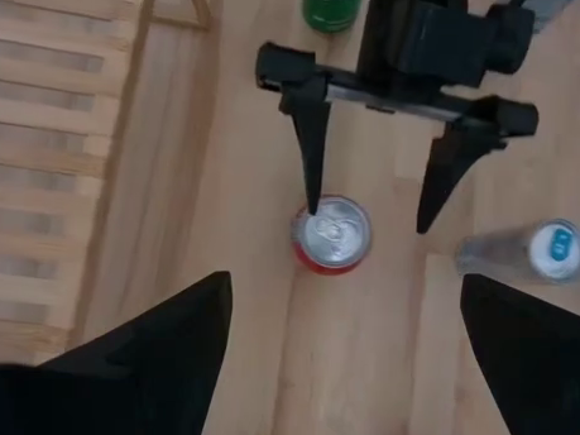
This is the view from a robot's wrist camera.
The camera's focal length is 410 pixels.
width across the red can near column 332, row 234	6.0 cm
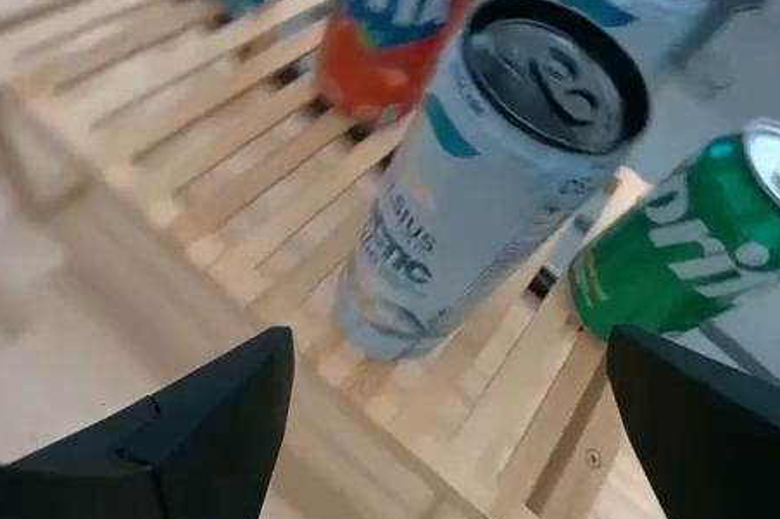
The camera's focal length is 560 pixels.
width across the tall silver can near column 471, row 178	5.1 cm
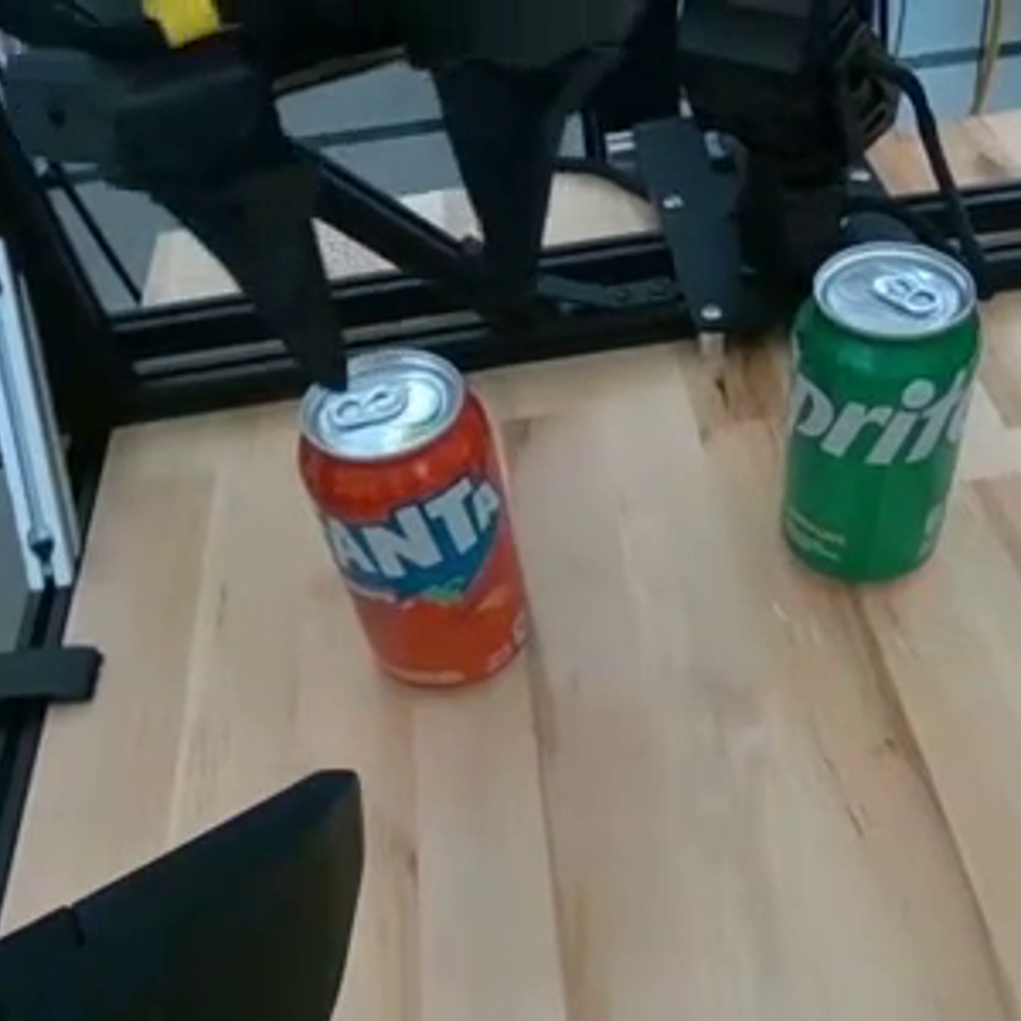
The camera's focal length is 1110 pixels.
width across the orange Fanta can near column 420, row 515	6.5 cm
